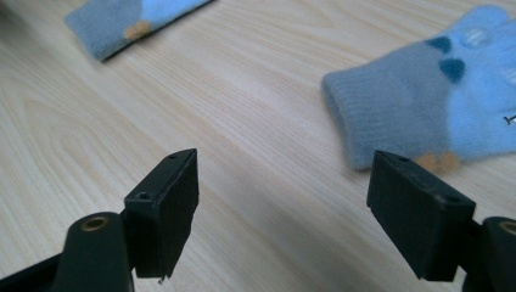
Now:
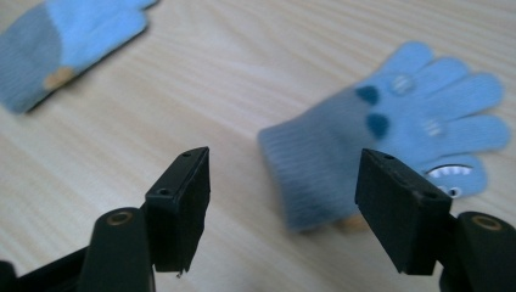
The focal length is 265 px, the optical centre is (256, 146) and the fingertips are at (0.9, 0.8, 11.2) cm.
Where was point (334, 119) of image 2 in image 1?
[403, 65]
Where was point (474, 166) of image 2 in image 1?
out of view
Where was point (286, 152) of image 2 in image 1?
[354, 90]
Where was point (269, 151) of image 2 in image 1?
[335, 89]
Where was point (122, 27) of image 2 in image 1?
out of view
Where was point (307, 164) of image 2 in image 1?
[375, 102]
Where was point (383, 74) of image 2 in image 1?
[455, 31]
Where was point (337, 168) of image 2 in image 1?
[407, 108]
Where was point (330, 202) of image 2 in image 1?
[400, 138]
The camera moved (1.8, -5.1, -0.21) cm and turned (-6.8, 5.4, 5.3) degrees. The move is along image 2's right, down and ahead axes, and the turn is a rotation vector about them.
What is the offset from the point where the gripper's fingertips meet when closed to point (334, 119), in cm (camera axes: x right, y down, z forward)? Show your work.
In image 1: (403, 65)
Lens distortion: small
Without the rotation = (403, 65) rotated by (6.8, -5.4, -5.3) degrees = (368, 21)
Shift in y = 21 - 119 = -98 px
Pixels from centre = 21 - 146 = -125 px
Depth = (focal length × move down - pixels from centre × move ahead) / shift = (265 × (-5.1) - (-125) × (-0.21)) / (-98) = (-1351.5 - 26.25) / (-98) = -1377.75 / (-98) = 14.1 cm
Right of the camera = (x - centre x) × depth / focal length = (334 - 256) × 14.1 / 265 = 4.2 cm
Down from the camera = (y - centre y) × depth / focal length = (119 - 146) × 14.1 / 265 = -1.4 cm
From the fingertips = (right, down, depth) - fingertips = (4.2, -1.4, 14.1) - (0.9, 0.8, 11.2) = (3.3, -2.2, 2.9) cm
Is that point where the fingertips would close? no
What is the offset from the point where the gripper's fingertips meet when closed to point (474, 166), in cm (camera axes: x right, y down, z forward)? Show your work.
In image 1: out of view, so can't triangulate
Estimated depth ≈ 13.4 cm
Right of the camera = (x - centre x) × depth / focal length = (474 - 256) × 13.4 / 265 = 11.0 cm
Down from the camera = (y - centre y) × depth / focal length = (166 - 146) × 13.4 / 265 = 1.0 cm
From the fingertips = (right, down, depth) - fingertips = (11.0, 1.0, 13.4) - (0.9, 0.8, 11.2) = (10.1, 0.2, 2.2) cm
Is that point where the fingertips would close? no
